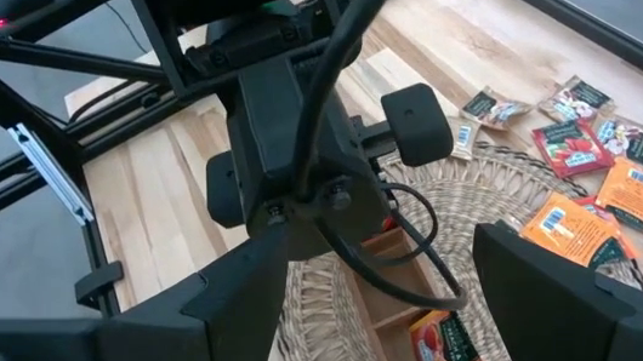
**If the fingertips moved straight toward the red strawberry sachet located at (575,154) and could travel 80 cm, would they reach it? Return a boolean.**
true

**Which way along the left-right axis of the frame is the orange sachet located at (637,192) from the hand?**
right

